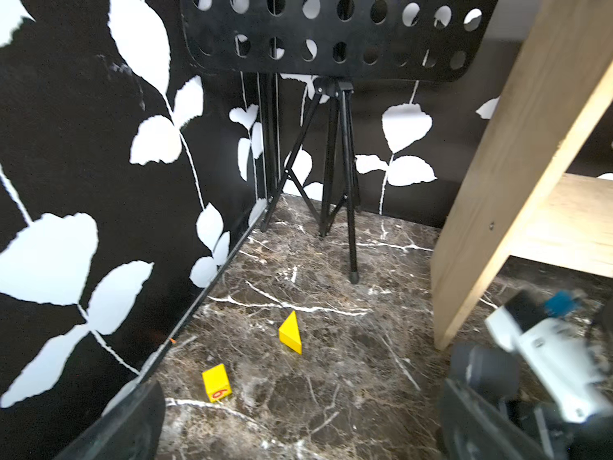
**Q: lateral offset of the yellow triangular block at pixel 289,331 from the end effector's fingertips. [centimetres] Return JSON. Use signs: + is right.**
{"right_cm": -2.4}

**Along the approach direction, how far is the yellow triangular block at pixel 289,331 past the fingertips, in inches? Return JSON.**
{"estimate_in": 9.9}

